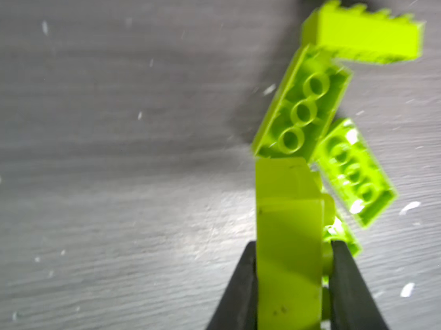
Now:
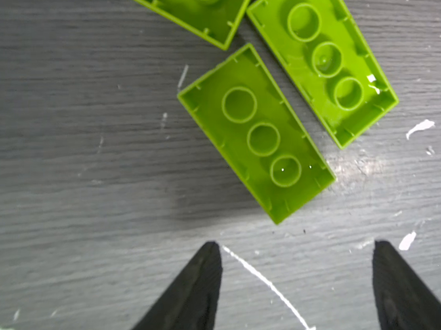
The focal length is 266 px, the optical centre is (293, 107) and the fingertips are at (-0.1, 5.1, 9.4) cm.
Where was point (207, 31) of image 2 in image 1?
[290, 165]
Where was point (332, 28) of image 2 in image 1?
[357, 155]
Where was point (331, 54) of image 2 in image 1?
[357, 170]
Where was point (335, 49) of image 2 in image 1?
[359, 167]
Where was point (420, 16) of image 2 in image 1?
[405, 137]
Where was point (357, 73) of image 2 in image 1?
[372, 180]
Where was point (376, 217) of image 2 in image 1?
[385, 273]
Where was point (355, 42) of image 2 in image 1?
[371, 162]
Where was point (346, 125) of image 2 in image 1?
[366, 213]
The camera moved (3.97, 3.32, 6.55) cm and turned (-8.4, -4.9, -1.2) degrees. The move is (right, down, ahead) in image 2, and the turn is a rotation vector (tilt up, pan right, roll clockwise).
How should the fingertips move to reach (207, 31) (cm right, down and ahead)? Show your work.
Match in image 1: (290, 165)
Lens distortion: small
With the camera's turn undone = (290, 165) rotated by (8.4, 4.9, 1.2) degrees = (312, 125)
Parallax in x = 312 - 207 = 105 px
Pixels from centre = 312 - 293 = 19 px
Depth = (focal length * move right - pixels from centre * move ahead) / parallax = (266 * 3.97 - 19 * 6.55) / 105 = (1056.02 - 124.45) / 105 = 931.57 / 105 = 8.9 cm
Right of the camera = (x - centre x) * depth / focal length = (207 - 293) * 8.9 / 266 = -2.9 cm
Down from the camera = (y - centre y) * depth / focal length = (31 - 107) * 8.9 / 266 = -2.5 cm
Offset = (right, down, depth) - fingertips = (-2.9, -2.5, 8.9) - (-0.1, 5.1, 9.4) = (-2.8, -7.6, -0.5) cm
Is that point where the fingertips would close? no
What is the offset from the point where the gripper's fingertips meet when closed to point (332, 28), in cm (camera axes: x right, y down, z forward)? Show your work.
Match in image 1: (357, 155)
Lens distortion: small, but non-square pixels can throw off triangulation
Depth by eye: about 10.6 cm
Right of the camera: about 1.5 cm
Down from the camera: about -2.9 cm
Offset = (right, down, depth) - fingertips = (1.5, -2.9, 10.6) - (-0.1, 5.1, 9.4) = (1.6, -8.0, 1.2) cm
Is that point where the fingertips would close? no
